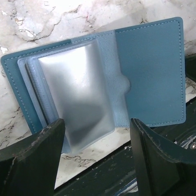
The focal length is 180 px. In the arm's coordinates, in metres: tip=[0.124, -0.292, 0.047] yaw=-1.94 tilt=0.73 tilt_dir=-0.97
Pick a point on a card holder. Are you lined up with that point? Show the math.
Card holder: at (152, 77)
Spot straight below the gripper: (89, 115)
Error right in the picture ≈ 0.059 m
Error up in the picture ≈ 0.034 m
Picture right, in the arm's axes = (cos(yaw), sin(yaw)) = (cos(-1.94), sin(-1.94)) = (-0.361, -0.933)
Picture up, in the arm's axes = (-sin(yaw), cos(yaw)) = (0.933, -0.361)
Move = error right * picture right + error up * picture up = 0.059 * (-0.361, -0.933) + 0.034 * (0.933, -0.361) = (0.010, -0.067) m
Target = tip + move = (0.124, -0.292) + (0.010, -0.067) = (0.134, -0.359) m
Distance to move = sqrt(0.010^2 + (-0.067)^2) = 0.068 m
Lined up (within 0.02 m)? 0.068 >= 0.02, so no
